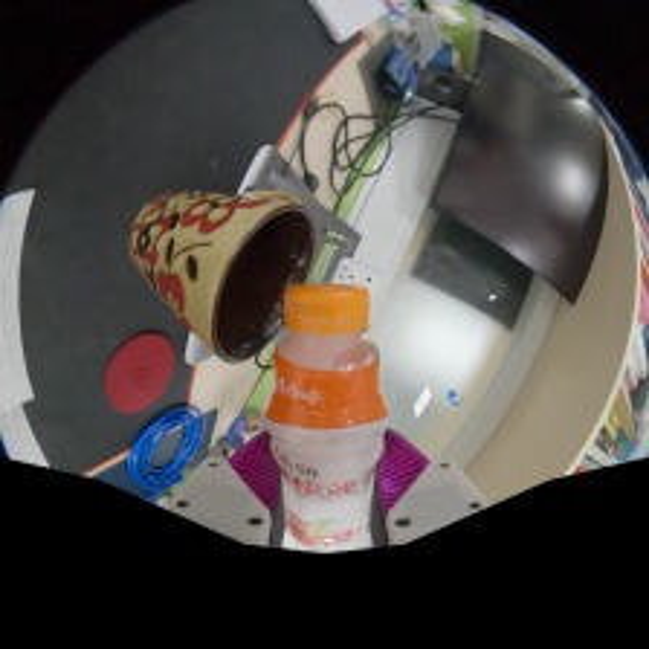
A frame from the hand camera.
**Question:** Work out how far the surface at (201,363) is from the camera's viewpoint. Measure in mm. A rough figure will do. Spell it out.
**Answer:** Two hundred seventy-four millimetres.

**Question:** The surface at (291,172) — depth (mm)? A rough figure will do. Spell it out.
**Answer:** Two hundred thirty-two millimetres.

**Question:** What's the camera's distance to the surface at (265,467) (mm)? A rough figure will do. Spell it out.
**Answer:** Ninety-five millimetres.

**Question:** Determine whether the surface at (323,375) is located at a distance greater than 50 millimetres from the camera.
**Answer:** Yes.

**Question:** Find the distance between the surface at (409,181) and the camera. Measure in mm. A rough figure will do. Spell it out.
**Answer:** Three hundred seventy-eight millimetres.

